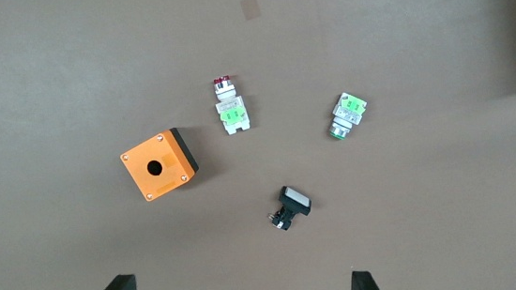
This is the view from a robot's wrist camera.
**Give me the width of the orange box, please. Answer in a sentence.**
The real width of the orange box is roughly 89 millimetres.

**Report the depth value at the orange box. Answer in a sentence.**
The image puts the orange box at a depth of 505 millimetres.

